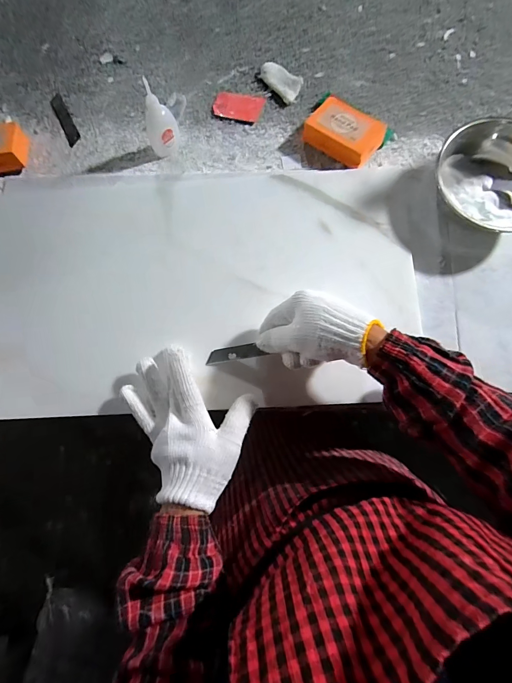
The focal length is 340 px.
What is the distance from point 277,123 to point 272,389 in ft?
1.26

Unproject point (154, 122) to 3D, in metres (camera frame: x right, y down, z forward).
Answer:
(-0.131, -0.283, 0.434)

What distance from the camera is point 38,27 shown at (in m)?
0.53

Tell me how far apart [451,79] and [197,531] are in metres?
0.68

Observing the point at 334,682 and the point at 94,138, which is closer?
the point at 334,682

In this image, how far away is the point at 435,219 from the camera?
44.3 centimetres

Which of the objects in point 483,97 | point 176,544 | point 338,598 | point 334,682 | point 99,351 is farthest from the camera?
point 483,97

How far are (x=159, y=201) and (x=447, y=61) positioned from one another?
1.568 ft

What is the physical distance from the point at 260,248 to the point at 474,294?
0.896ft

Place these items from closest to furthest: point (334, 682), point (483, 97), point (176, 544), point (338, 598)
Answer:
1. point (334, 682)
2. point (338, 598)
3. point (176, 544)
4. point (483, 97)

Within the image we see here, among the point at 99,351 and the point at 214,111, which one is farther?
the point at 214,111

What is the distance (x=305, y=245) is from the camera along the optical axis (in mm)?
421

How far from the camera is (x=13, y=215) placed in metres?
0.46

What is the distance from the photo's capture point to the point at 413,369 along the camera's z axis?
0.922 ft

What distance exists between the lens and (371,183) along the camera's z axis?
1.458 ft

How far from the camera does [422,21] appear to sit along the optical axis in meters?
0.51

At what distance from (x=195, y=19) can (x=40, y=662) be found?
41.39 inches

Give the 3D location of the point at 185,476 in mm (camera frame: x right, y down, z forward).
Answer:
(-71, 136, 339)

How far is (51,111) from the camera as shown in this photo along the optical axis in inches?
19.83

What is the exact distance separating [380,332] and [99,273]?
35.9 centimetres

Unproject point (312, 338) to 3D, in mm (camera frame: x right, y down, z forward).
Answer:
(54, -2, 321)

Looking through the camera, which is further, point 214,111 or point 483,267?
point 214,111

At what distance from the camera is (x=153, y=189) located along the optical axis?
455 millimetres
